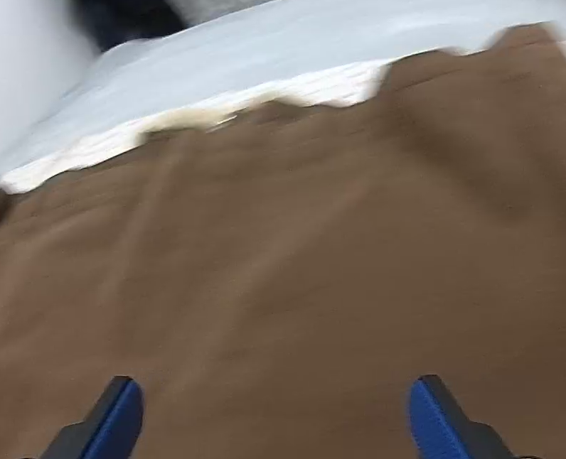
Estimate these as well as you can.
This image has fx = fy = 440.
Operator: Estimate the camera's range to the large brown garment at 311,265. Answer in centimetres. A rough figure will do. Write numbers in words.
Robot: Twenty-one centimetres
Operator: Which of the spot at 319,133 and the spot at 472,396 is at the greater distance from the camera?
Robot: The spot at 319,133
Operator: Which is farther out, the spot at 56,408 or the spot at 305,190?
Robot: The spot at 305,190
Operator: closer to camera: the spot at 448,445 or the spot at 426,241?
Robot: The spot at 448,445
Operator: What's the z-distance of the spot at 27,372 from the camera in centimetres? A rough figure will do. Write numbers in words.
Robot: Twenty-one centimetres
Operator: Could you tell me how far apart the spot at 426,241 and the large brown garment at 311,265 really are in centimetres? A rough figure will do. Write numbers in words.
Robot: Six centimetres
